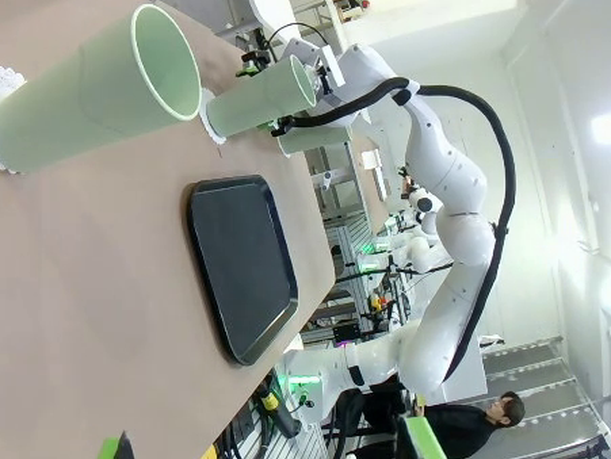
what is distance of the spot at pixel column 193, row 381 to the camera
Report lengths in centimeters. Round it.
53 cm
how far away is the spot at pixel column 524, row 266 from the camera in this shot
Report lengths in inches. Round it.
194 in
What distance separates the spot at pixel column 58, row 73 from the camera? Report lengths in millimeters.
296 mm
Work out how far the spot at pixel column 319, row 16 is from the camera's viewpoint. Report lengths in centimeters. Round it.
410 cm
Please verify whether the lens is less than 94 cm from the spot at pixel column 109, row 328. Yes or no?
yes
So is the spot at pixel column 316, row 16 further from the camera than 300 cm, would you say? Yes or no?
yes
